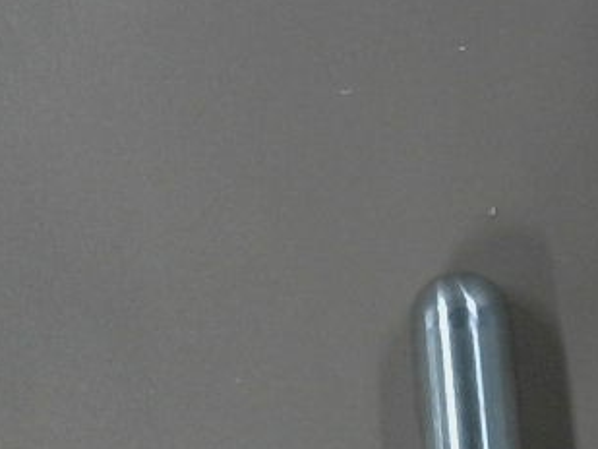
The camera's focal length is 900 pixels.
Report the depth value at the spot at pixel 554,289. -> Approx. 213 mm
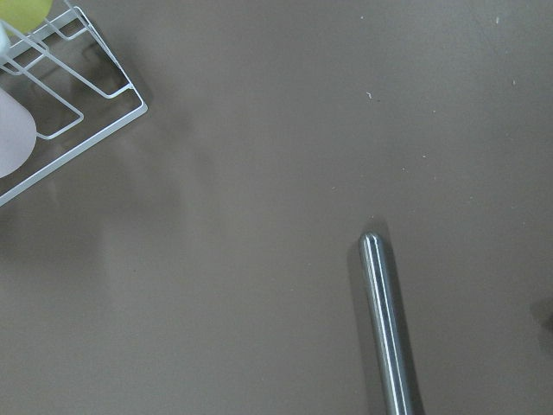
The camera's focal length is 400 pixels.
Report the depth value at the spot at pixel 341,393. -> Approx. 382 mm
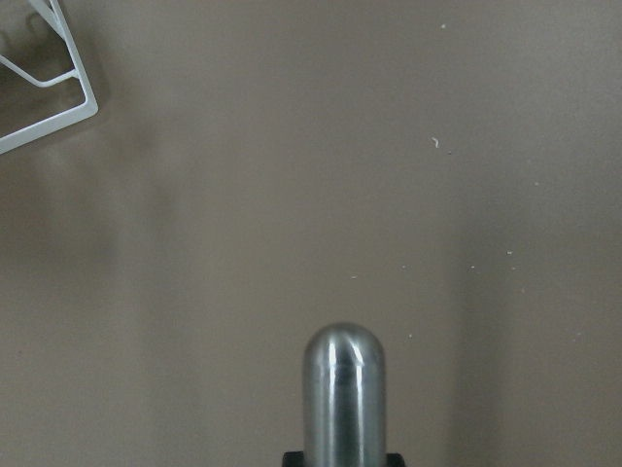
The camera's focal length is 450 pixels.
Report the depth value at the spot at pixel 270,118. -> Approx. 304 mm
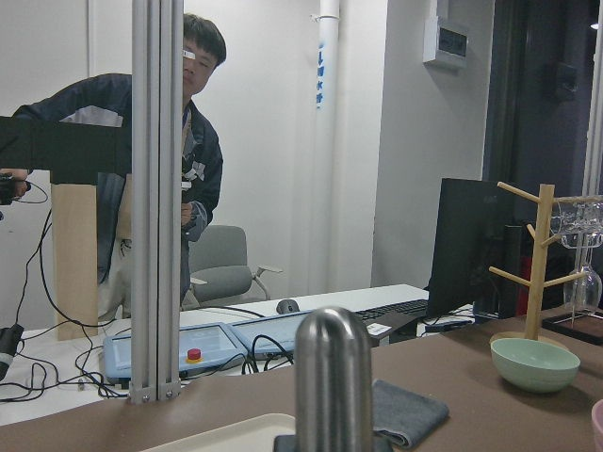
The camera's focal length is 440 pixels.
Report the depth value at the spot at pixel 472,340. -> Approx. 939 mm
